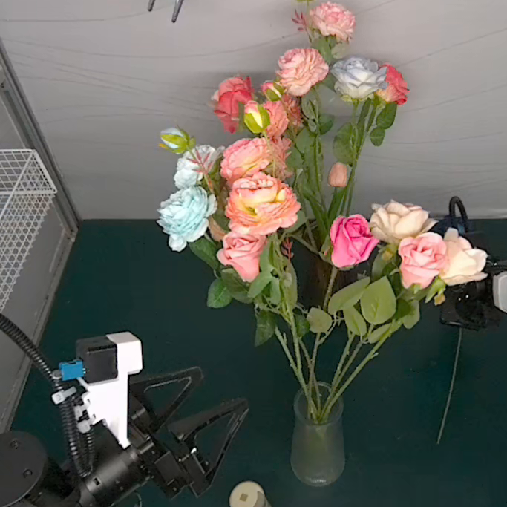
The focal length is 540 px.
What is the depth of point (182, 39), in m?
0.952
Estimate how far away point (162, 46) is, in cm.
95.9
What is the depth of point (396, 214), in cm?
65.0
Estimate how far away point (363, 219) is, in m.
0.608
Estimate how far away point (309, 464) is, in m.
0.877
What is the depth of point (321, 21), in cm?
75.7
